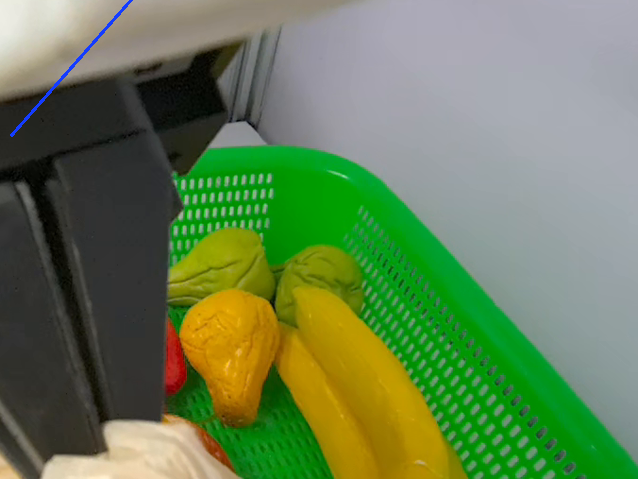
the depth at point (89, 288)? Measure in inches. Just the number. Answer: 3.8
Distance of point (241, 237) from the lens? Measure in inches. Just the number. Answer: 19.3
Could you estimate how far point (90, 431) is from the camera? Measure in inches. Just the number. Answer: 3.7
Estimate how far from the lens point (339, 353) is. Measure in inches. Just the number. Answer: 16.7
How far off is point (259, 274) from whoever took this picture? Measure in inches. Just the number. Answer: 19.0
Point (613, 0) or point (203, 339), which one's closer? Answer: point (203, 339)
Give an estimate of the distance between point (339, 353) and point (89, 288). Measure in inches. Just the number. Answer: 13.3
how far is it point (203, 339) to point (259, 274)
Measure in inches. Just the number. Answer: 3.1
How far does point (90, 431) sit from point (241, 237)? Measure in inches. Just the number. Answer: 15.7
